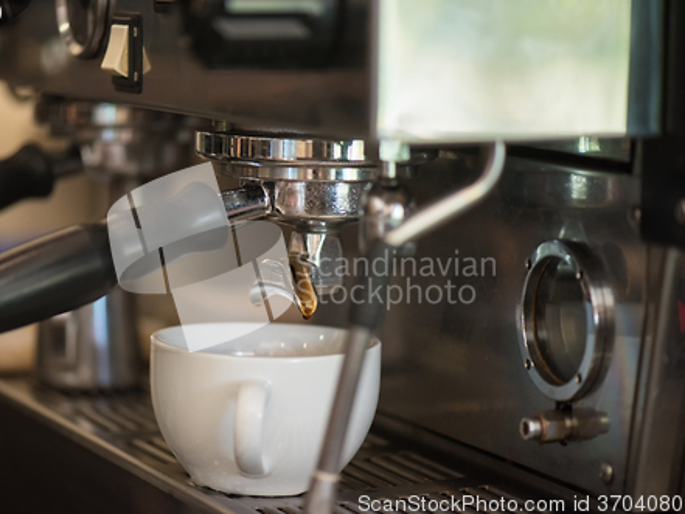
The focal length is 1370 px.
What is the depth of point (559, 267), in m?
0.55
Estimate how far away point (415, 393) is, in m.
0.65
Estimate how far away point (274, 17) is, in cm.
45.4
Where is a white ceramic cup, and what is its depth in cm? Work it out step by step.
Pixel: (255, 404)
Opposite edges: (154, 409), (376, 396)
Span in the image = √((376 − 154)² + (409 − 396)²) = 222 px
Real span ≈ 8.9 cm
Depth = focal length × real span ÷ span in the image = 1370 × 8.9 ÷ 222 = 54.9 cm
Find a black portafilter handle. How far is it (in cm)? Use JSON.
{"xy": [27, 283], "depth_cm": 50.6}
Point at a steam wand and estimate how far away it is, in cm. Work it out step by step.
Pixel: (376, 311)
Opposite edges: (305, 510), (497, 140)
Span in the image = √((497 − 305)² + (510 − 140)²) = 417 px
Real span ≈ 13.4 cm
Depth = focal length × real span ÷ span in the image = 1370 × 13.4 ÷ 417 = 44.0 cm
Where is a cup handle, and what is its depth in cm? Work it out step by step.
Pixel: (250, 427)
Opposite edges: (250, 475), (252, 381)
Span in the image = √((252 − 250)² + (475 − 381)²) = 94 px
Real span ≈ 3.7 cm
Depth = focal length × real span ÷ span in the image = 1370 × 3.7 ÷ 94 = 53.9 cm
